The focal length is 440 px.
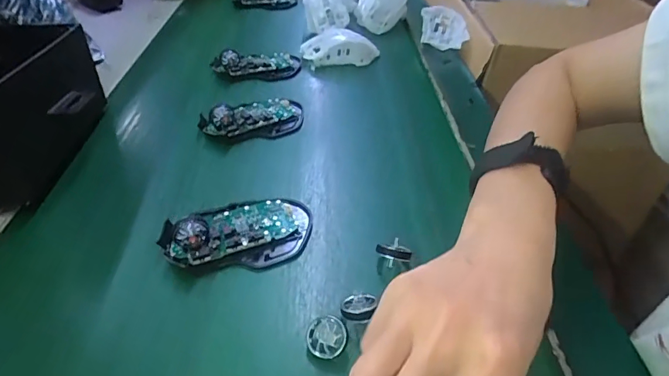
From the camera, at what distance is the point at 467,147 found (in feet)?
1.54

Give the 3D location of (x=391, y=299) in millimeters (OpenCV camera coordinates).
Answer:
(27, 54, 213)

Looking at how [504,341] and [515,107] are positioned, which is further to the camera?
[515,107]

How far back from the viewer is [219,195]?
0.41 m

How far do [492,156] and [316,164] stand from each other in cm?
19.5

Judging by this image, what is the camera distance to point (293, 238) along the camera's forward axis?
0.36 meters

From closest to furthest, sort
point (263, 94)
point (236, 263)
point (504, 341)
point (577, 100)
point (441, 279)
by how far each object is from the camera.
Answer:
point (504, 341) < point (441, 279) < point (236, 263) < point (577, 100) < point (263, 94)

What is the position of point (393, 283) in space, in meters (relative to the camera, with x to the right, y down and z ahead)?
(0.029, 0.047, 0.218)

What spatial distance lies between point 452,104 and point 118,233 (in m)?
0.41

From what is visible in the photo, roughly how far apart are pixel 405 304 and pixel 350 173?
0.25 m

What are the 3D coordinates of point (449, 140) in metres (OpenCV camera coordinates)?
(0.129, -0.053, 0.495)

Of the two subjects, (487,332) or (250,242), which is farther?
(250,242)

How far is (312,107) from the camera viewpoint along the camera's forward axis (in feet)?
1.75

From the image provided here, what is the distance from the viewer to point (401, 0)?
2.594ft

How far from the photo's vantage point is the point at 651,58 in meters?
0.28

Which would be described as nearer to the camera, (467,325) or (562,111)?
(467,325)

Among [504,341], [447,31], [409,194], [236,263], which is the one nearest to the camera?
[504,341]

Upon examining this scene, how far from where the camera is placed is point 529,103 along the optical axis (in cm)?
38.4

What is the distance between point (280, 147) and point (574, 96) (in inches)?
10.82

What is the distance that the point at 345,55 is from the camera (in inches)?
25.05

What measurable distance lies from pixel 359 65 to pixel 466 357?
0.53m

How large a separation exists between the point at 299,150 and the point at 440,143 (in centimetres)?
15.8

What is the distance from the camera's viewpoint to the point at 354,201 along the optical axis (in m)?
0.41
